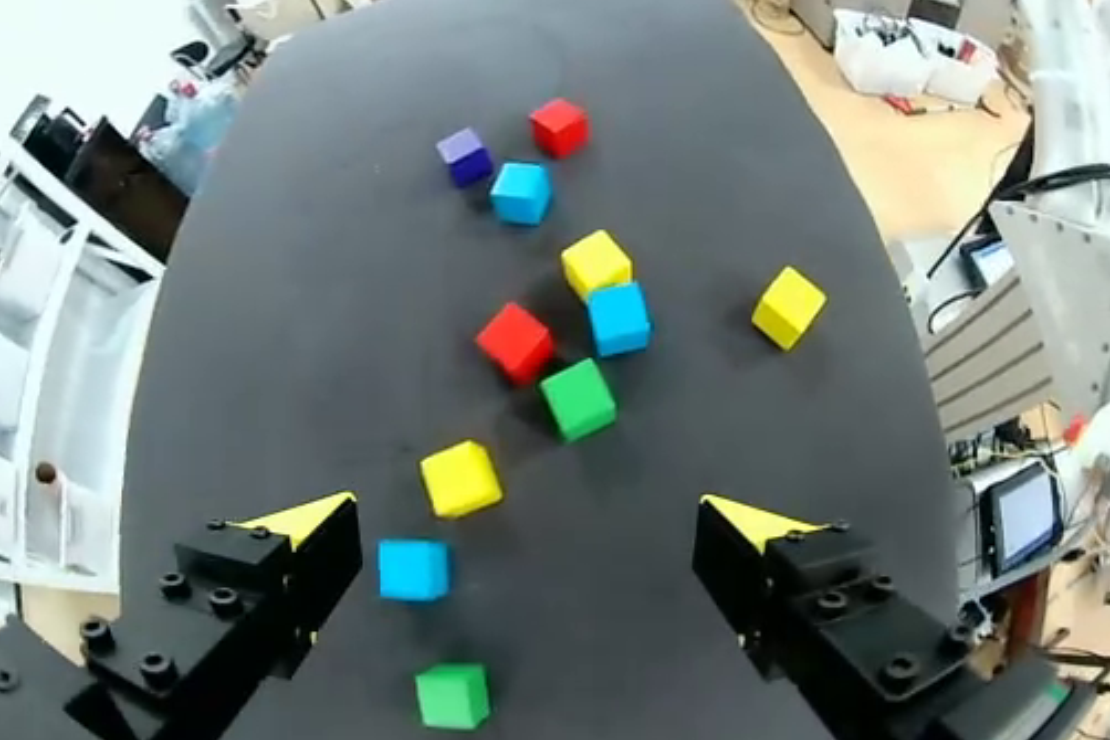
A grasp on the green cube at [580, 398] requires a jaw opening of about 0.030 m.
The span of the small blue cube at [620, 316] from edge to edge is 0.032 m.
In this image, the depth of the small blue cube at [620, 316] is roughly 0.254 m.
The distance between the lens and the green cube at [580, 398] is 0.241 m.
